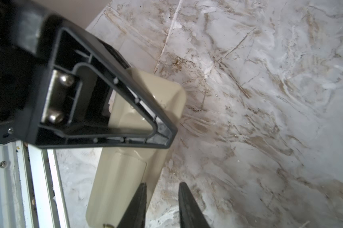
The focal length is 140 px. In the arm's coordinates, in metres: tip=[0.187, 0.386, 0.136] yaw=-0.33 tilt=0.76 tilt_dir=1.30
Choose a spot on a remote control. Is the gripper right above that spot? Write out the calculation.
Remote control: pixel (123, 181)
Spot straight below the gripper: (165, 171)
Offset right in the image ≈ -0.027 m
Offset up in the image ≈ 0.005 m, ignoring height (the point only appears below the landing spot because of the viewpoint)
Image right, in the arm's axes = (cos(yaw), sin(yaw)) = (cos(-0.33), sin(-0.33)) = (0.946, -0.324)
Image up, in the arm's axes = (-sin(yaw), cos(yaw)) = (0.324, 0.946)
Move = offset right × image right + offset up × image up = -0.027 × (0.946, -0.324) + 0.005 × (0.324, 0.946) = (-0.024, 0.013) m
New position = tip + move = (0.187, 0.386) + (-0.024, 0.013) = (0.163, 0.399) m
Length of the move = √((-0.024)² + 0.013²) = 0.027 m
Lined up (within 0.02 m)? 0.027 ≥ 0.02, so no
